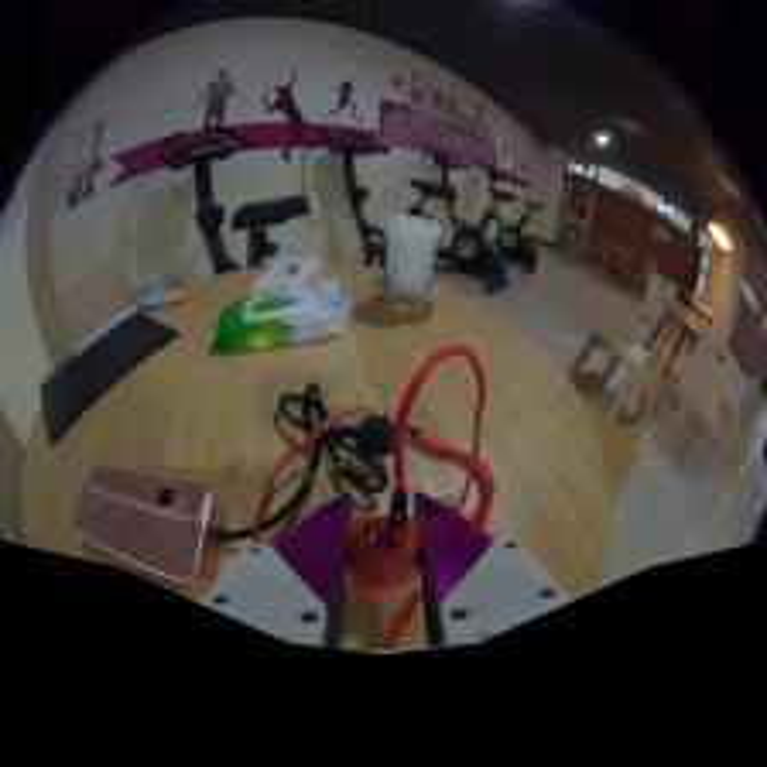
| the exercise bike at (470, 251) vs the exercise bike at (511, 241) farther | the exercise bike at (511, 241) |
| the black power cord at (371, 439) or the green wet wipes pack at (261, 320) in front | the black power cord |
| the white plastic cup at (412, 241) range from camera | 40 cm |
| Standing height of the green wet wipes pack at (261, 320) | 4 cm |
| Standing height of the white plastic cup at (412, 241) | 15 cm |
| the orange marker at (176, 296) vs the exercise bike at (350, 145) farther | the exercise bike |
